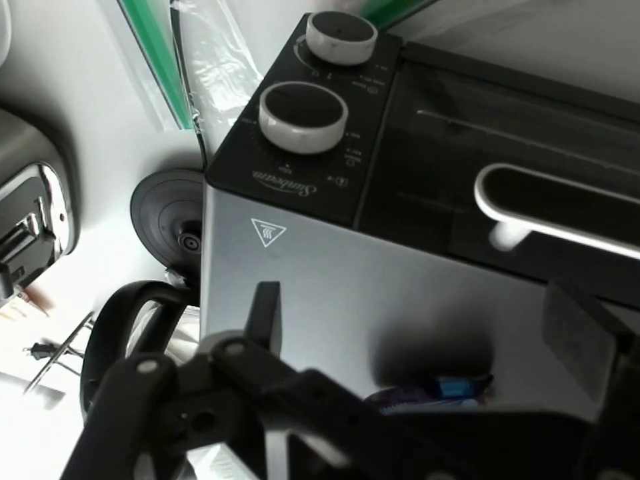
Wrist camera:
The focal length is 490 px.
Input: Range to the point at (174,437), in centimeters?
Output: 10.8 cm
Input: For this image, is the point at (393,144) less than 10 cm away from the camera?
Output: nope
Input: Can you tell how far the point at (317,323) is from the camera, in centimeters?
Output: 25.3 cm
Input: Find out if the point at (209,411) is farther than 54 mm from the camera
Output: yep
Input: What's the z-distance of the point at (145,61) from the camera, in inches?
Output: 15.7 in
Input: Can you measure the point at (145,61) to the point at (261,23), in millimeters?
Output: 106 mm
